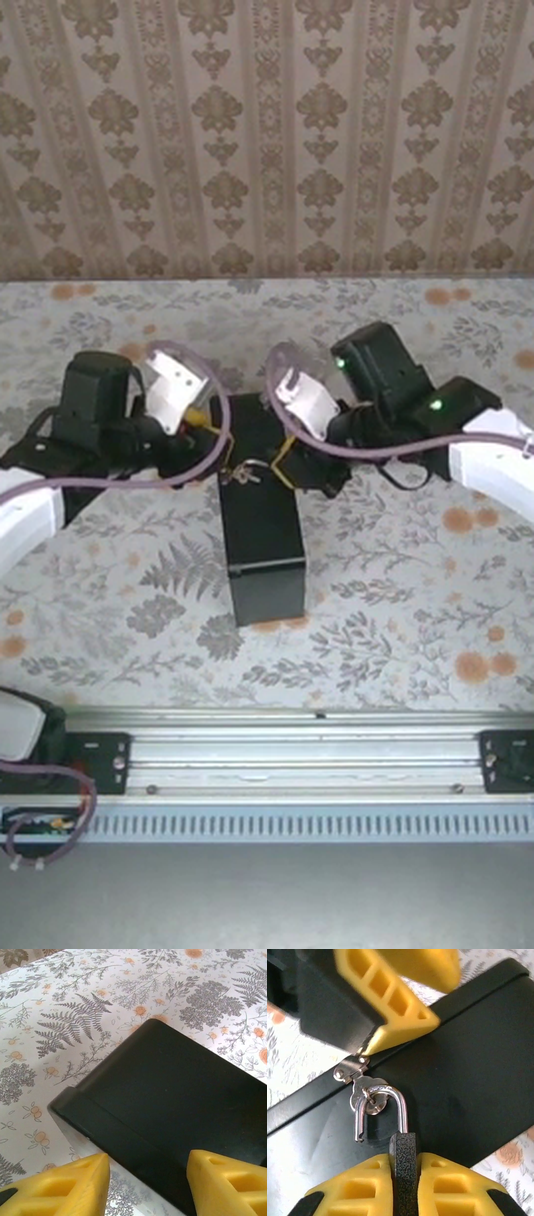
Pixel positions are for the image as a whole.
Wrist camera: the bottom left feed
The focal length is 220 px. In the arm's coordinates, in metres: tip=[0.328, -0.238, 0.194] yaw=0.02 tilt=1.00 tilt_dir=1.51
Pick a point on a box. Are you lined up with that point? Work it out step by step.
Box: at (193, 1099)
Where the gripper would land if lowered vertically: (154, 1162)
Error right in the image ≈ 0.022 m
Error up in the image ≈ 0.033 m
Image right, in the arm's axes = (cos(yaw), sin(yaw)) = (cos(0.02), sin(0.02)) = (1.000, 0.020)
Image up, in the arm's axes = (-sin(yaw), cos(yaw)) = (-0.020, 1.000)
Move = error right × image right + error up × image up = 0.022 × (1.000, 0.020) + 0.033 × (-0.020, 1.000) = (0.021, 0.033) m
Goal = tip + move = (0.328, -0.238) + (0.021, 0.033) = (0.349, -0.205) m
Length of the move = √(0.021² + 0.033²) = 0.039 m
Lined up (within 0.02 m)? 0.039 ≥ 0.02, so no
